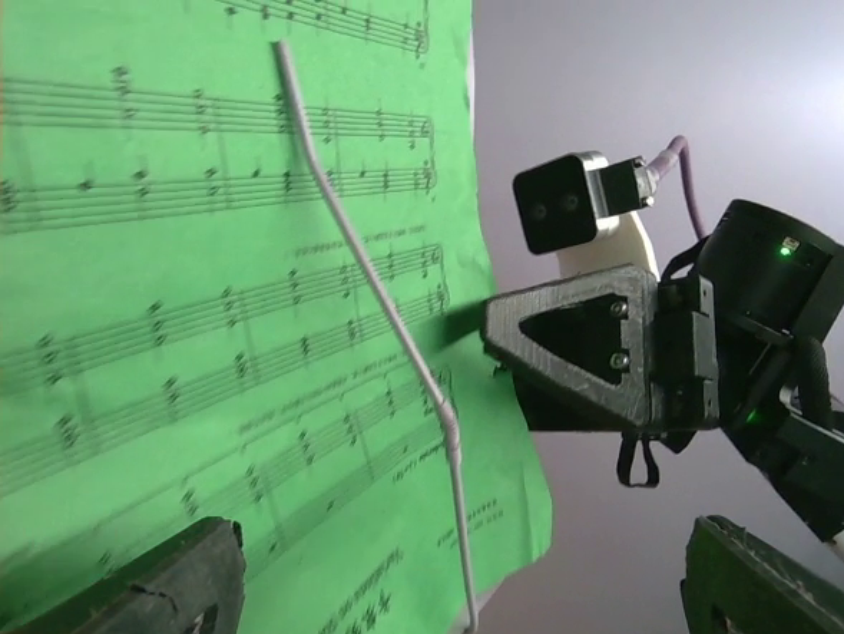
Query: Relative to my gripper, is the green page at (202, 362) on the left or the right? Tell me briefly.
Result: Confirmed: left.
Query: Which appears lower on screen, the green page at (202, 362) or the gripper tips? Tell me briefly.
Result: In the photo, the gripper tips appear lower than the green page at (202, 362).
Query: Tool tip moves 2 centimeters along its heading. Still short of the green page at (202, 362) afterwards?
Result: Yes
